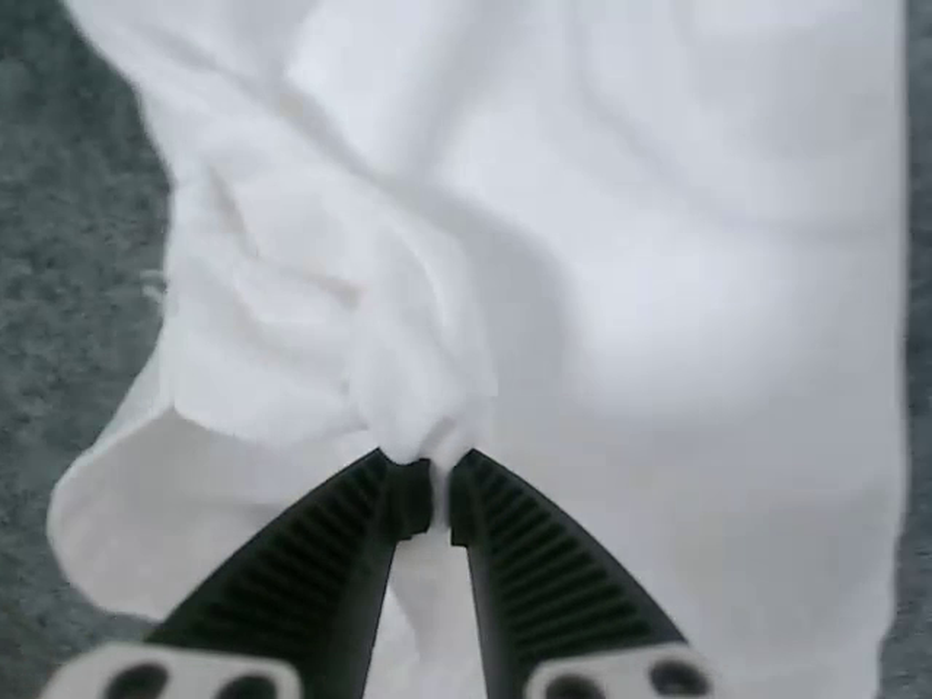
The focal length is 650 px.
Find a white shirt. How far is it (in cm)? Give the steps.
Position in the image: (656, 219)
Endpoints: (155, 349), (900, 349)
Apparent span = 900 - 155 = 745 px
Real span ≈ 16.2 cm
Distance from the camera = focal length · real span / apparent span = 650 · 16.2 / 745 = 14.1 cm
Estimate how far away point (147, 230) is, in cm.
14.4
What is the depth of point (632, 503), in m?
0.15
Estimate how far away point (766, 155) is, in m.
0.12
